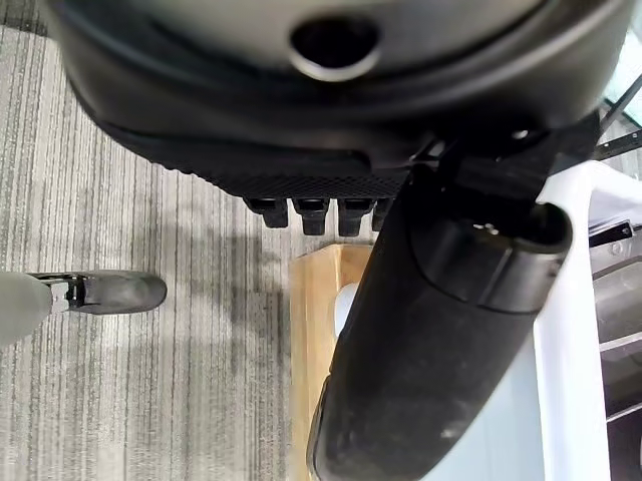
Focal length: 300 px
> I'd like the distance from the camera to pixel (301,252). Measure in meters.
0.578 m
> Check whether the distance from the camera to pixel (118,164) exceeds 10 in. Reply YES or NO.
YES
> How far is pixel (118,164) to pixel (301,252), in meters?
0.325 m
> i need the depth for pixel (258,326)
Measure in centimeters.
52.9 cm
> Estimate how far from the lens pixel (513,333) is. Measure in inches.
2.5 in
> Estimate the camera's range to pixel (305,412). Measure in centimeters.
53.3 cm
